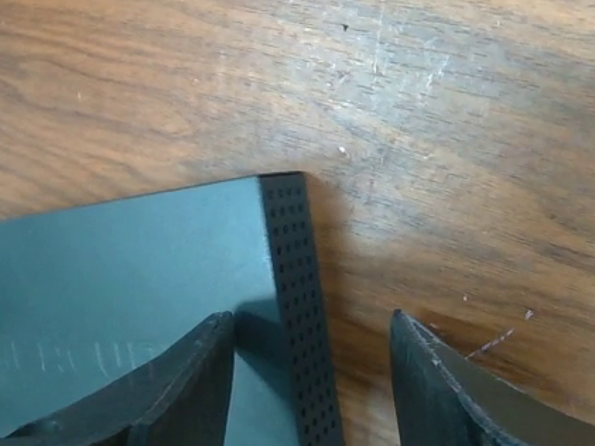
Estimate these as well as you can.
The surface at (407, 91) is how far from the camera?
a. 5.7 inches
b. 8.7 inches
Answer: a
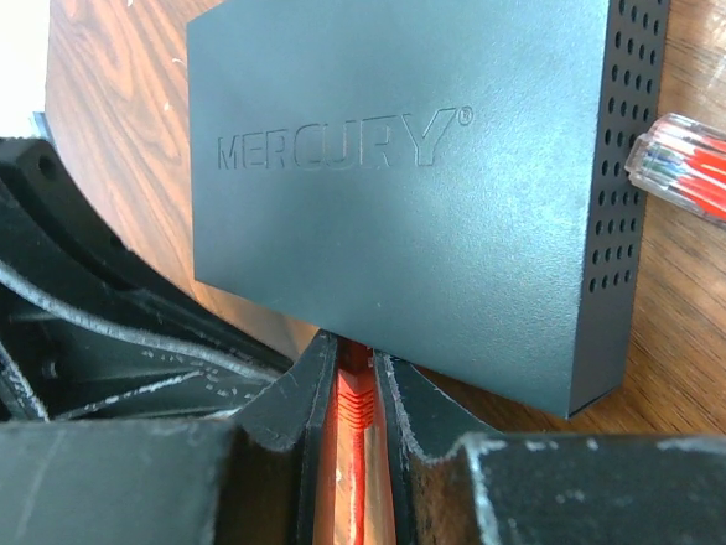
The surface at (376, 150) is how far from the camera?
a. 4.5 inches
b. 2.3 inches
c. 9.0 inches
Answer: a
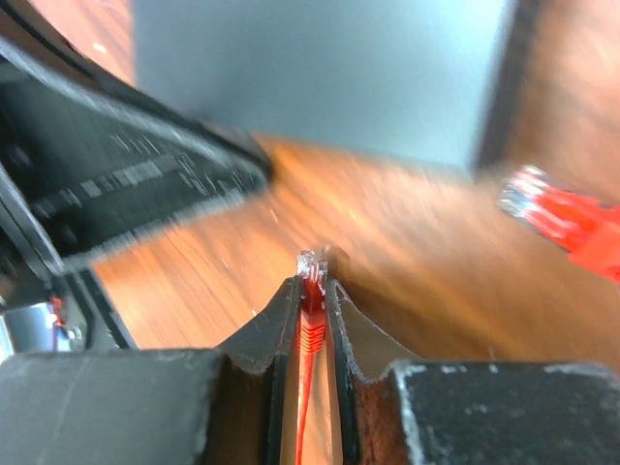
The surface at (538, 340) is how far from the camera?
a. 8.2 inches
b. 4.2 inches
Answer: b
